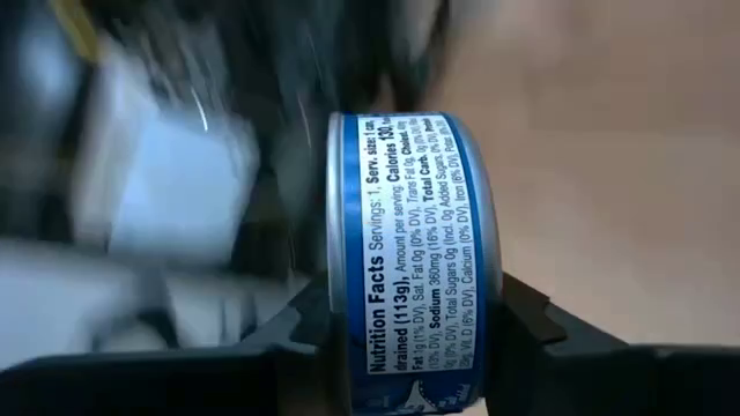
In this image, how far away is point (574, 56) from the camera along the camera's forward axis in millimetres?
337

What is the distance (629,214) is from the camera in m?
0.254

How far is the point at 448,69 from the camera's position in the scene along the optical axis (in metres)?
0.557

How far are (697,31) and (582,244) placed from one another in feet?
0.522

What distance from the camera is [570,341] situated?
0.199 feet

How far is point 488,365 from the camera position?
79 mm

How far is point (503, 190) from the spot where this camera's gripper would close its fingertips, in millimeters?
294

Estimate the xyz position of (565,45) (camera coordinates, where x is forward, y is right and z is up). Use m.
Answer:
(0.350, 0.177, 0.154)

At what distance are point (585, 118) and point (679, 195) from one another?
0.105 metres

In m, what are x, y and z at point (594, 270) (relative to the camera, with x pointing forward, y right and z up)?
(0.266, 0.155, -0.044)

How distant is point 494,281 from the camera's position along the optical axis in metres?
0.073

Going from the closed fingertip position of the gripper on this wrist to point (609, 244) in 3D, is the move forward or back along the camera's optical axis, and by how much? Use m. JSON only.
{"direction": "forward", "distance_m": 0.152}

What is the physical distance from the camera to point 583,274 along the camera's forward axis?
274 millimetres

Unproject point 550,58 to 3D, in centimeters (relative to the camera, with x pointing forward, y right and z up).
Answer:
(36.4, 16.9, 14.7)

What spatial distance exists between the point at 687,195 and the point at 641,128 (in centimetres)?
6.1

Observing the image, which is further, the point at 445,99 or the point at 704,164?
the point at 445,99

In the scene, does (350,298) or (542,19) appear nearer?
(350,298)

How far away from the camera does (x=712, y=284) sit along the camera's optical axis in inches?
7.98

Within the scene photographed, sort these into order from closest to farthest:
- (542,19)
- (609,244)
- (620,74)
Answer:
(609,244) < (620,74) < (542,19)

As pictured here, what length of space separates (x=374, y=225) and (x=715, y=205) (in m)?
0.237

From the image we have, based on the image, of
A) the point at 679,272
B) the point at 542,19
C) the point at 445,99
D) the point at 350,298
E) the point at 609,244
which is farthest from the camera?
the point at 445,99

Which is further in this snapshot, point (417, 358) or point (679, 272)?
point (679, 272)

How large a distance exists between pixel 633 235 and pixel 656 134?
7.1 cm

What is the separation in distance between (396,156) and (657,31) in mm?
300

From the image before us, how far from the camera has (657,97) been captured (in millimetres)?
258

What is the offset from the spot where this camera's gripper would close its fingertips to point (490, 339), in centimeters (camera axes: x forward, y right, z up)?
(-3.3, 1.3, -0.8)

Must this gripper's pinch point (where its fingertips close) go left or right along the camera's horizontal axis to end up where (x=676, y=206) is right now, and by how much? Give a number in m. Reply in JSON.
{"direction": "right", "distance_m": 0.174}
